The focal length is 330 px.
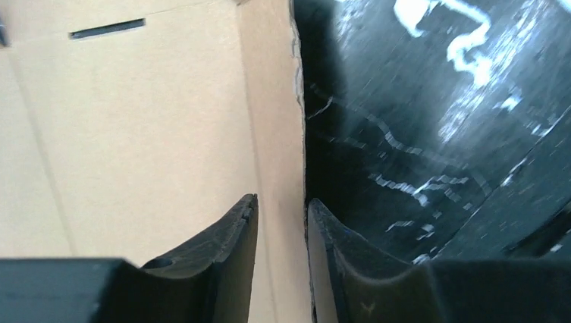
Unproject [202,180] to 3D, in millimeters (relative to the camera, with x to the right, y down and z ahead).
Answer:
(-52, 12, 207)

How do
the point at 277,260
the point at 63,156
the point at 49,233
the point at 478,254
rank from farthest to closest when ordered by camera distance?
the point at 49,233, the point at 63,156, the point at 277,260, the point at 478,254

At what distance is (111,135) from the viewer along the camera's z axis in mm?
221

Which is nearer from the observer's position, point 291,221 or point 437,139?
point 437,139

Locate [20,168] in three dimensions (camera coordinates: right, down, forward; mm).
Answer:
(-215, 6, 263)

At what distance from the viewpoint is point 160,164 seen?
0.702 ft

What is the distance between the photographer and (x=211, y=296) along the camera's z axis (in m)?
0.06

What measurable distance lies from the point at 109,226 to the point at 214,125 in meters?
0.13

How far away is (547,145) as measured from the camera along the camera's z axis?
0.15 metres

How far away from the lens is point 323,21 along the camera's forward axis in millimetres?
158

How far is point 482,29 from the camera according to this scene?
5.45 inches

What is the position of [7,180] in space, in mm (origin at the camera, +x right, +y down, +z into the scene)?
(-235, 16, 273)

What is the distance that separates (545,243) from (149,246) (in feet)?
0.80

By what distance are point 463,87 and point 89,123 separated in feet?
0.75

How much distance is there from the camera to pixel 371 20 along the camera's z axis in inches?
5.96

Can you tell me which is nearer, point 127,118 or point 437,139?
point 437,139

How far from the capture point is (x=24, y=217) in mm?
281

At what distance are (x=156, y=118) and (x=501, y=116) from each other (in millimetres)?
187

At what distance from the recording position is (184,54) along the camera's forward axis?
185 millimetres

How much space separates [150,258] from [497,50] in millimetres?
250

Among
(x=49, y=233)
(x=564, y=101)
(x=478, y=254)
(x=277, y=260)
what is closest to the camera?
(x=564, y=101)

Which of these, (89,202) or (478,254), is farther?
(89,202)

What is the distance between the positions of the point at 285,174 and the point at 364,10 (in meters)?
0.09
